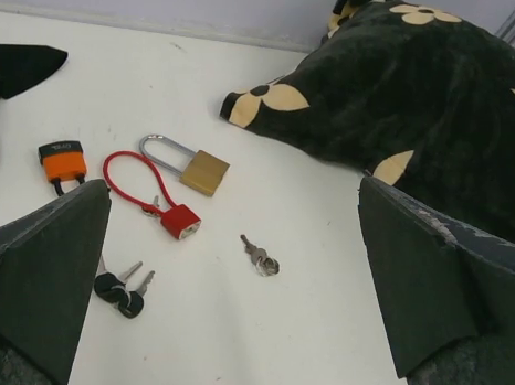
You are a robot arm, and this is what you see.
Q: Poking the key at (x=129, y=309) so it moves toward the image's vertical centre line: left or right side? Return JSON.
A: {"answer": "left"}
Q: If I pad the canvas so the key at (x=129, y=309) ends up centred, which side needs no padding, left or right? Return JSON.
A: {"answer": "right"}
